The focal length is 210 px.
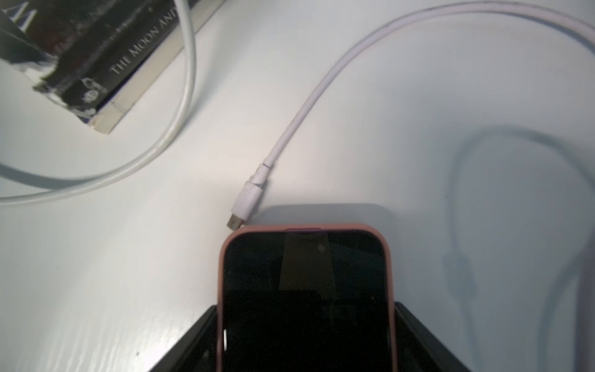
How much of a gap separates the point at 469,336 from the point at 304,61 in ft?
0.502

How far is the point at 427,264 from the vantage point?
0.102 m

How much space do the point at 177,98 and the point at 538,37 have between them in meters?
0.205

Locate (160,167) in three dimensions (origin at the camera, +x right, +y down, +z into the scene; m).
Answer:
(-0.075, -0.013, 0.112)

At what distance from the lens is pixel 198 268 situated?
10.4cm

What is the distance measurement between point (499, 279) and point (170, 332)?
0.160 meters

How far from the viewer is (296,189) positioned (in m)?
0.109

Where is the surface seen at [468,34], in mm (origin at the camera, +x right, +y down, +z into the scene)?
(96, -84, 119)

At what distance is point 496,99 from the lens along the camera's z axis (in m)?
0.113

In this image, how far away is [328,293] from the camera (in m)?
0.083

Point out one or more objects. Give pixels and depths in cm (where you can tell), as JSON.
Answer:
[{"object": "charging cable", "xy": [322, 84]}, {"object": "pink case", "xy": [306, 290], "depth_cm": 8.3}, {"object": "loose white plug", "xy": [244, 202], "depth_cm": 10.5}]

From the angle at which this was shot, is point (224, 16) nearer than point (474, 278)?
No

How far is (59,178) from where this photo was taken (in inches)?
4.41

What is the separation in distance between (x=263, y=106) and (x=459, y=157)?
10.6cm

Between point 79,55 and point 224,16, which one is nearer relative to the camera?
point 79,55

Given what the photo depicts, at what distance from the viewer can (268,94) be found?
0.116m

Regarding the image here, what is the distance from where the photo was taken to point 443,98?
11.4 cm
